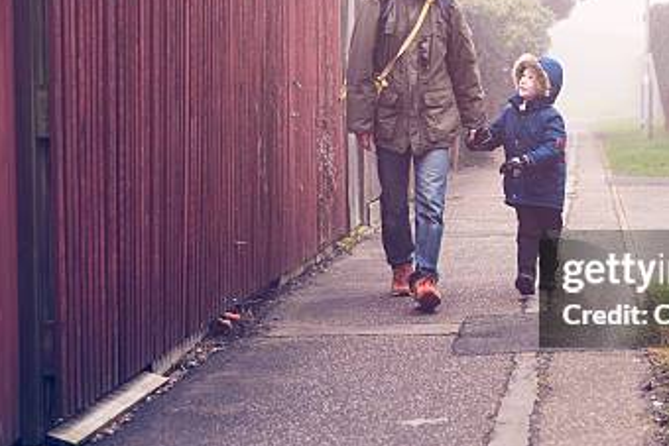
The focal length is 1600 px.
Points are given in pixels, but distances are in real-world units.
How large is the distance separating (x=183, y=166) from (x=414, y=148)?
68.5 inches

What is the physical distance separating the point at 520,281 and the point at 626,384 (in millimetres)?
2337

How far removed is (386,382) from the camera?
643cm

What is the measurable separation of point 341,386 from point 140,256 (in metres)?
0.94

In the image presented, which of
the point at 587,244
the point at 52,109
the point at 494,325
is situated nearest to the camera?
the point at 52,109

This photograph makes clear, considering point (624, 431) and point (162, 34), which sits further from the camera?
point (162, 34)

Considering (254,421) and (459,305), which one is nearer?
(254,421)

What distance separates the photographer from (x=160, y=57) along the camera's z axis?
6524mm

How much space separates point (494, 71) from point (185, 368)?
14.1 metres

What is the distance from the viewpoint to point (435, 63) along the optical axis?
27.1 ft

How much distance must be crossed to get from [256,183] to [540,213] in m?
1.52

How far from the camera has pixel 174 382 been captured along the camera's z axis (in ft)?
21.7

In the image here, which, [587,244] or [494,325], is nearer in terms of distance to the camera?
[494,325]

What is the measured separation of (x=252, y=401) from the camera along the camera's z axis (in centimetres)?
617

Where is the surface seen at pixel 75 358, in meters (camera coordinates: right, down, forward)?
(-0.88, 0.46, 5.56)

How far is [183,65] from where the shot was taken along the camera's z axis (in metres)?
6.87

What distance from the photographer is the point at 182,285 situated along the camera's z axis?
693cm

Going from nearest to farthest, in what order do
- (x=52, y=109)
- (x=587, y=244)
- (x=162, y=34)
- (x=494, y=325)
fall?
1. (x=52, y=109)
2. (x=162, y=34)
3. (x=494, y=325)
4. (x=587, y=244)

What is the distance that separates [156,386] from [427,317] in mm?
2021

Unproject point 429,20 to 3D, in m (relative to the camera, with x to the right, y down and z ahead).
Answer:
(0.50, -1.05, 8.29)

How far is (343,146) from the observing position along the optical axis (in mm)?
11371

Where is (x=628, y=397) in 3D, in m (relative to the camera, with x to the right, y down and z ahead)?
(1.11, 0.66, 6.01)

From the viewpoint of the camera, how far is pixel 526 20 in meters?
22.2
